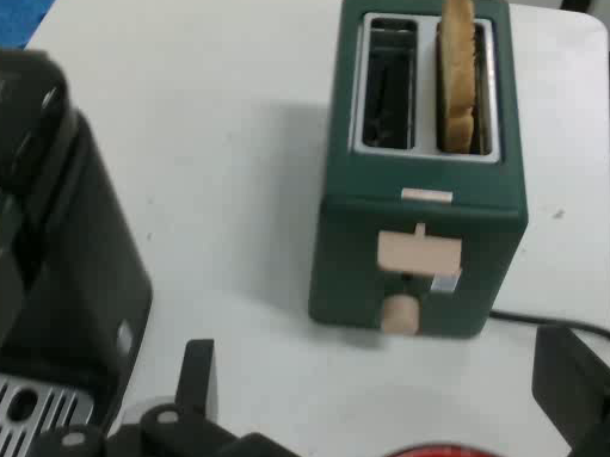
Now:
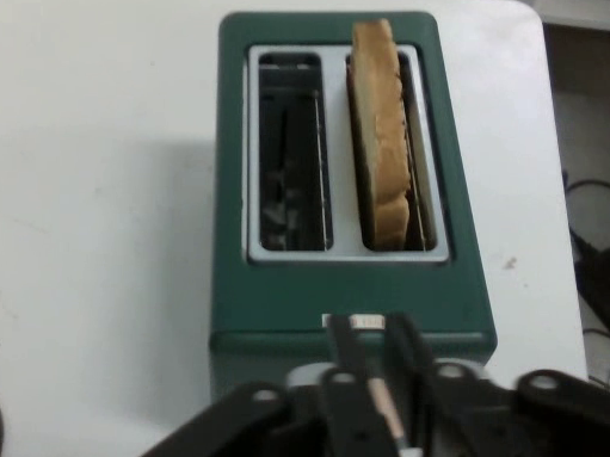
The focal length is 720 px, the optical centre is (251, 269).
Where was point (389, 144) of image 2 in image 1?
[462, 69]
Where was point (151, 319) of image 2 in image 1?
[264, 229]
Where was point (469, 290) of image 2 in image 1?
[512, 182]
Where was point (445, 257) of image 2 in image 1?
[497, 159]
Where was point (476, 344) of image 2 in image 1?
[512, 219]
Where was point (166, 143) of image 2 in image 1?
[284, 105]
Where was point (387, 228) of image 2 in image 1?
[456, 140]
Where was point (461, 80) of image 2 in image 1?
[533, 73]
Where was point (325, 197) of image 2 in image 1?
[411, 120]
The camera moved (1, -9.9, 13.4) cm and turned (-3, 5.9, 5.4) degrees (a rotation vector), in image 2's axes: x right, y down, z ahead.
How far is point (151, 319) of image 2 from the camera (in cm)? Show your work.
Match in image 1: (264, 229)
Lens distortion: small
Without the rotation = (264, 229) rotated by (3, -5.9, -5.4) degrees = (184, 193)
Shift in y = 193 - 319 = -126 px
Pixels from centre = 193 - 269 = -76 px
Depth = (focal length × move down - pixels from centre × move ahead) / shift = (720 × (-9.9) - (-76) × 13.4) / (-126) = (-7128 - (-1018.4)) / (-126) = -6109.6 / (-126) = 48.5 cm
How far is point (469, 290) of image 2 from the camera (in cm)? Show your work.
Match in image 1: (512, 182)
Lens distortion: small
Without the rotation = (512, 182) rotated by (3, -5.9, -5.4) degrees = (422, 126)
Shift in y = 126 - 290 = -164 px
Pixels from centre = 126 - 269 = -143 px
Depth = (focal length × move down - pixels from centre × move ahead) / shift = (720 × (-9.9) - (-143) × 13.4) / (-164) = (-7128 - (-1916.2)) / (-164) = -5211.8 / (-164) = 31.8 cm
